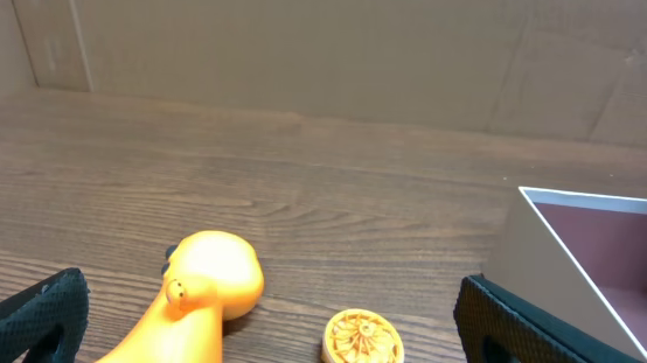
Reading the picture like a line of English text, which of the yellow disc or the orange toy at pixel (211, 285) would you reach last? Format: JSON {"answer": "the yellow disc"}
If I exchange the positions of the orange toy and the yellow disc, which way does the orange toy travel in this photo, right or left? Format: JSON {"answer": "right"}
